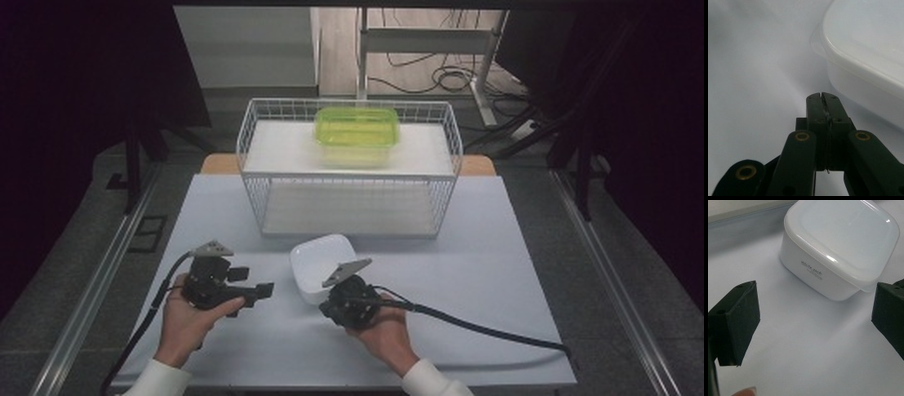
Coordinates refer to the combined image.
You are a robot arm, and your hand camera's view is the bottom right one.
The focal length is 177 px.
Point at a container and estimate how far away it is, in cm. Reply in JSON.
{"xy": [841, 245], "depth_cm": 16.8}
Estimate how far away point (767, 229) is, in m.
0.23
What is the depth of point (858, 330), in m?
0.21
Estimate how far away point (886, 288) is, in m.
0.10
